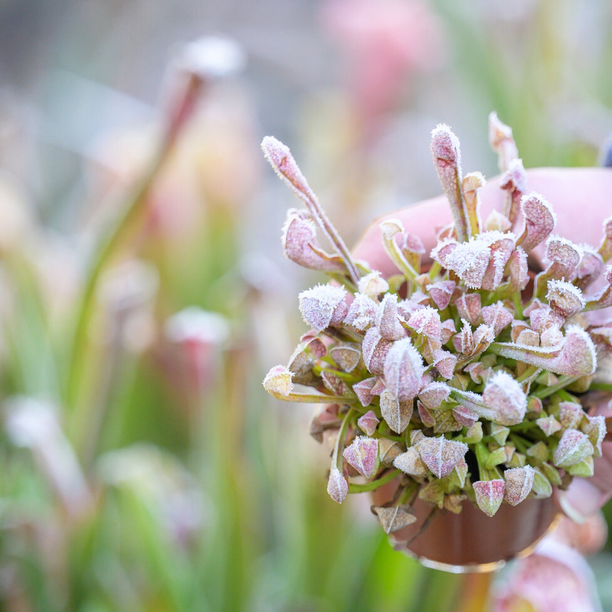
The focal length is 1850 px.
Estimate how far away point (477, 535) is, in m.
0.646
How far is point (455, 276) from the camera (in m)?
0.604
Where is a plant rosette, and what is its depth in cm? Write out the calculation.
Position in the image: (466, 359)
Opposite edges: (272, 137), (539, 535)
Size in the image = sqrt((539 - 272)**2 + (535 - 137)**2) = 479 px
Actual size ~ 15.7 cm
Depth = focal length * actual size / size in the image = 1850 * 15.7 / 479 = 60.6 cm
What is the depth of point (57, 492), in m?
0.853
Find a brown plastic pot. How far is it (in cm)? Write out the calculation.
Position in the image: (470, 534)
Opposite edges: (391, 537), (558, 520)
Size in the image = sqrt((558 - 391)**2 + (537 - 520)**2) = 168 px
Actual size ~ 5.9 cm
Depth = focal length * actual size / size in the image = 1850 * 5.9 / 168 = 65.0 cm
